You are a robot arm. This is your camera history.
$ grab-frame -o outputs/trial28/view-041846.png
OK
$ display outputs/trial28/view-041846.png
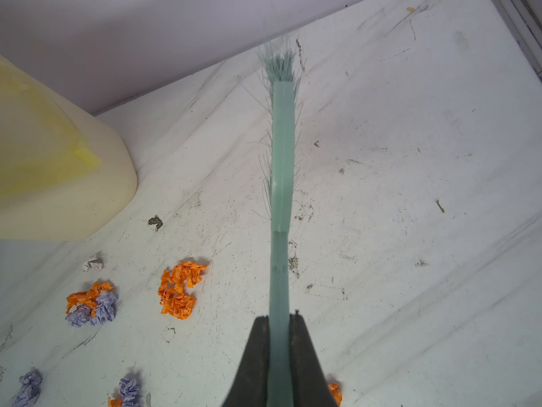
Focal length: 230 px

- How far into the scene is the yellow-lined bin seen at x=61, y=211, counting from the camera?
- around 13.9 inches
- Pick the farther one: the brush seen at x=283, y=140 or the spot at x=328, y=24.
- the spot at x=328, y=24
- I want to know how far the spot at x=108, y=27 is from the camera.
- around 15.6 inches
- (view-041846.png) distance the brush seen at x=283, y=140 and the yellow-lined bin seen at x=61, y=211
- around 16.2 inches
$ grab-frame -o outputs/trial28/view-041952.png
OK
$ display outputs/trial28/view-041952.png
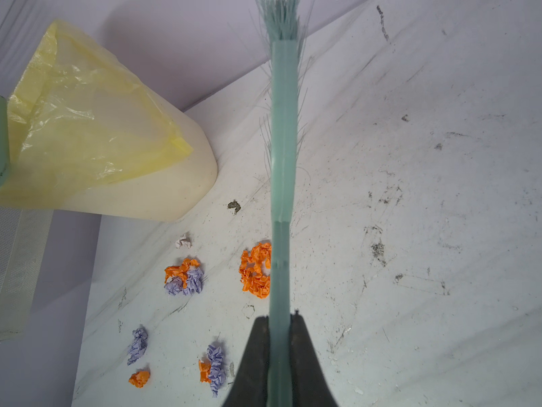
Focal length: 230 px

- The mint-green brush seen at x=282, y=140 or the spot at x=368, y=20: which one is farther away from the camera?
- the spot at x=368, y=20
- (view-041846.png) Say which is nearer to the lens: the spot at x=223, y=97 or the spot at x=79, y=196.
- the spot at x=79, y=196
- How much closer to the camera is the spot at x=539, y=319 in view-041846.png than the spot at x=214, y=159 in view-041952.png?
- 9.6 inches
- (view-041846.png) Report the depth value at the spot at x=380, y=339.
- around 10.5 inches
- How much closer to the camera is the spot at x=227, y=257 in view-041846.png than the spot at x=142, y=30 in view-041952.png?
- 3.1 inches
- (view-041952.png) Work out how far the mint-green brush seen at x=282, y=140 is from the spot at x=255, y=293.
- around 12.0 inches
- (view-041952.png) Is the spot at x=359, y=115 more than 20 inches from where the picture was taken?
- no
